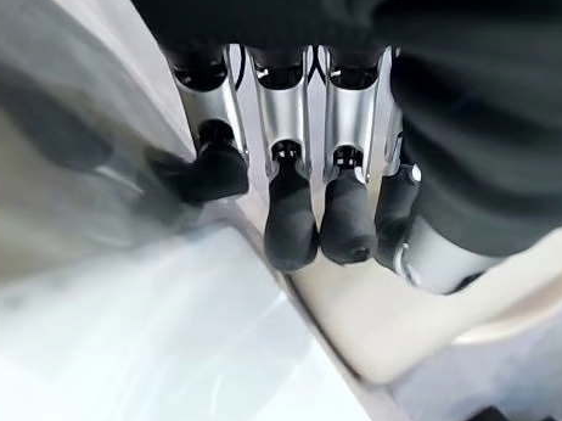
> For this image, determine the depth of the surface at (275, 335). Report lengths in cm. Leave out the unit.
12.1
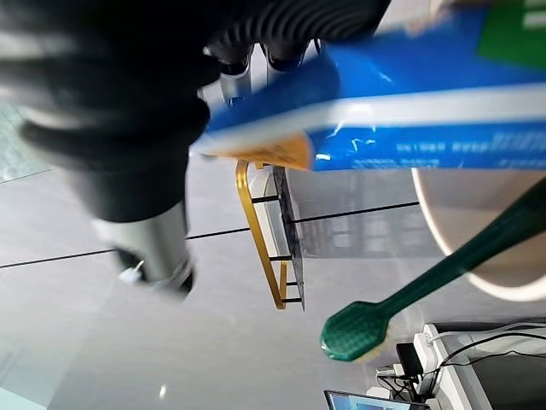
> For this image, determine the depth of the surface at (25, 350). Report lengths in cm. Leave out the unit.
99.9
